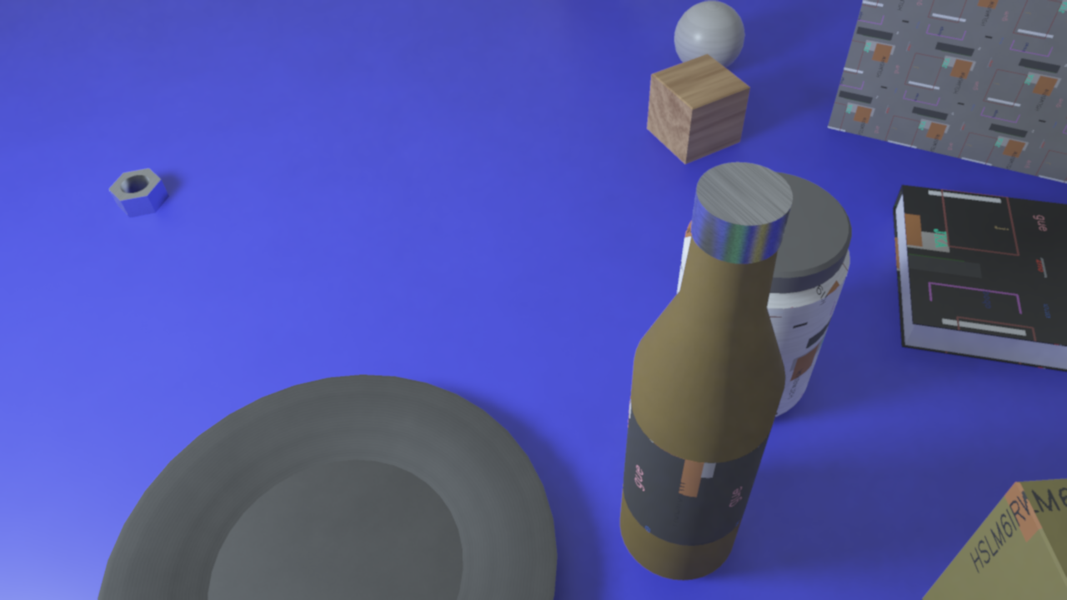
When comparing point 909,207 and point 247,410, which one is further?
point 909,207

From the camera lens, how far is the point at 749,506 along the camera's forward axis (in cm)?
44.5

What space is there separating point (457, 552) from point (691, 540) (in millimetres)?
122

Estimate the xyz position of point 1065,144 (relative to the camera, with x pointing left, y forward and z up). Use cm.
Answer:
(-36.9, 58.1, 10.8)

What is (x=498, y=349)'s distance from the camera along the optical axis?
20.50 inches

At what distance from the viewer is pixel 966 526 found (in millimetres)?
433

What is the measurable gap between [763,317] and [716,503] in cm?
10.3

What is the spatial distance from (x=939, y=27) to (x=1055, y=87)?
0.086 m

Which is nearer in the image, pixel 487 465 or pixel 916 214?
pixel 487 465

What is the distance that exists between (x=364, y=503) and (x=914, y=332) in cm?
33.5

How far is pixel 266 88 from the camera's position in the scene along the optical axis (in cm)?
71.6

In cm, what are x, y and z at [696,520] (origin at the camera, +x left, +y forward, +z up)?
(-7.2, 37.0, -9.7)

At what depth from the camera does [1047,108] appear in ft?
1.868

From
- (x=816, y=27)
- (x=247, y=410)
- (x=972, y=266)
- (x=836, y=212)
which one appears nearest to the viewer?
(x=836, y=212)

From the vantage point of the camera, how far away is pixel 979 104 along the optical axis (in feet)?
1.927

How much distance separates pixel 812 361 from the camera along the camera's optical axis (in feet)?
1.483

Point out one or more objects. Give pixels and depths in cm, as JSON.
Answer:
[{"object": "ball", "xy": [709, 32], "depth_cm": 66.4}, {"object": "bottle", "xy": [707, 381], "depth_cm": 30.6}]

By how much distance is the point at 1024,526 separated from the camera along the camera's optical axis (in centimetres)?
26.5
